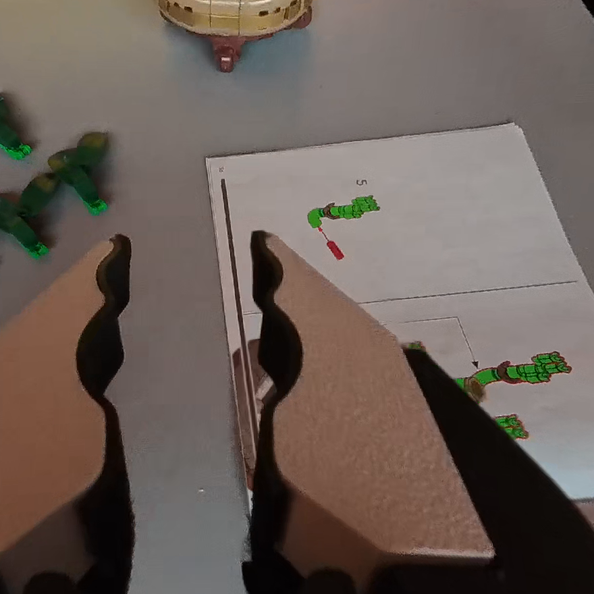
1. I want to know how far the open instruction booklet at x=462, y=235 is from the camera.
[A] 11.8 inches [B] 17.7 inches [C] 7.8 inches
A
2. For this image, determine the depth of the spot at pixel x=389, y=82.
[A] 8.9 inches [B] 13.4 inches
B
3. Give me the depth of the spot at pixel x=561, y=163.
[A] 12.8 inches [B] 57.4 inches [C] 27.1 inches
A
4. Report the depth value at the spot at pixel x=38, y=345.
[A] 1.7 inches [B] 3.5 inches
B
5. What's the distance to the spot at pixel x=225, y=268 from the camera position?
[A] 21.3 inches [B] 5.5 inches [C] 10.9 inches [D] 41.6 inches
C
6. From this vantage point, how far off is the spot at pixel x=182, y=269?
[A] 17.3 inches [B] 6.7 inches [C] 10.8 inches [D] 27.9 inches
C
7. For the log: distance between the spot at pixel x=182, y=269 and the open instruction booklet at x=462, y=235?
[A] 5.7 inches [B] 3.8 inches [C] 2.5 inches [D] 1.7 inches
A
8. depth of the spot at pixel x=40, y=250
[A] 5.2 inches [B] 10.2 inches [C] 1.3 inches [D] 2.6 inches
B
